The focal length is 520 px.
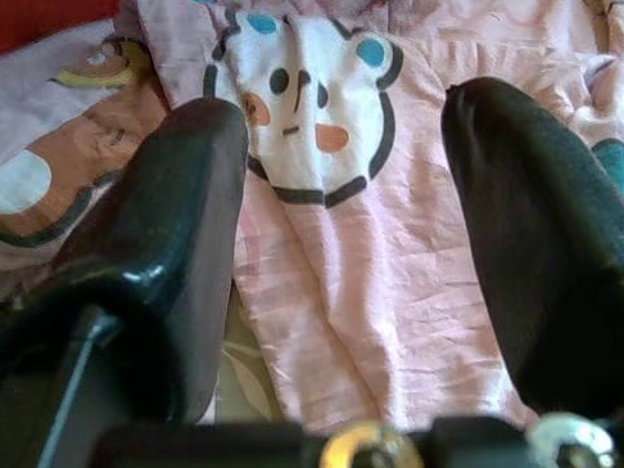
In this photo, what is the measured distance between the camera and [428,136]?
1.311 feet

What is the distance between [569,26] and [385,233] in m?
0.321

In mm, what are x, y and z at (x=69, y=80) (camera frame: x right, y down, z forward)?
(-176, -112, 375)

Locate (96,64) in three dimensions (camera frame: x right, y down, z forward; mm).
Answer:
(-163, -128, 388)

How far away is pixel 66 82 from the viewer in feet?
1.225

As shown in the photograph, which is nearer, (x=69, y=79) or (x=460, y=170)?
(x=460, y=170)

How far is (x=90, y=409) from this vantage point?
2.46 inches

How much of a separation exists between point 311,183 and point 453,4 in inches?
11.68

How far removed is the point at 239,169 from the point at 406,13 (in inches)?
19.16

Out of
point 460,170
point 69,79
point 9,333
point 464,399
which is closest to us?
point 9,333

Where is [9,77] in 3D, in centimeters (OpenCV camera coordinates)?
(-23.5, -12.2, 40.3)

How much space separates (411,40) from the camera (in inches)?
17.93

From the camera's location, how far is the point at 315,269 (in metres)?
0.346

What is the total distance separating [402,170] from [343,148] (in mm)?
49

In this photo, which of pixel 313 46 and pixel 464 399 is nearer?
pixel 464 399

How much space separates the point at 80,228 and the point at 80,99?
338 millimetres

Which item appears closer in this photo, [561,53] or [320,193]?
[320,193]

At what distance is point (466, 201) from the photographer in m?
0.089

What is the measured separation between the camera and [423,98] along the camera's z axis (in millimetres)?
419

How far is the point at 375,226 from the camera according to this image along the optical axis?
35.8cm

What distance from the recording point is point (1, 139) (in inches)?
12.76

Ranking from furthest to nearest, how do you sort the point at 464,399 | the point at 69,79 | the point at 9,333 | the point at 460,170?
the point at 69,79
the point at 464,399
the point at 460,170
the point at 9,333

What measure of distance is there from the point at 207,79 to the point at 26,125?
123 millimetres
